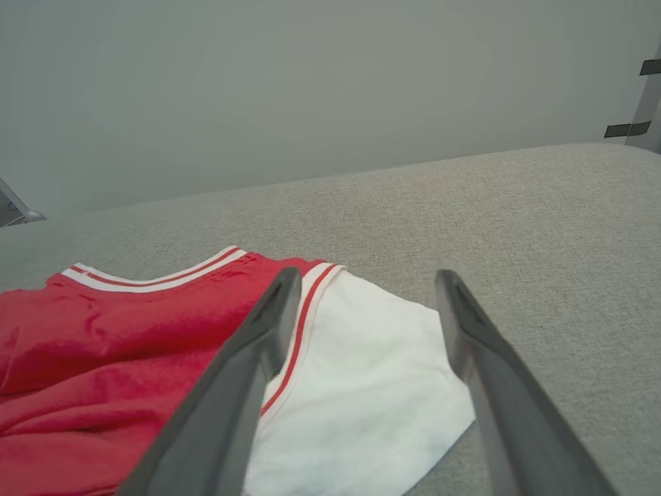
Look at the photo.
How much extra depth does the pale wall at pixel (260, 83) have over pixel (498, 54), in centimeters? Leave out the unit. 7.5
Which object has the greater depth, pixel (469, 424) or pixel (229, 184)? pixel (229, 184)
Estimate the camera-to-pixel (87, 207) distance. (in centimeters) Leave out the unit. 74.7
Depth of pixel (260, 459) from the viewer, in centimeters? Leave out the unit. 16.5
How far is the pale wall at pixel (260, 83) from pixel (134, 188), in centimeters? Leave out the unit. 35.7
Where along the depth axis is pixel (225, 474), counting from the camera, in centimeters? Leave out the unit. 5.8
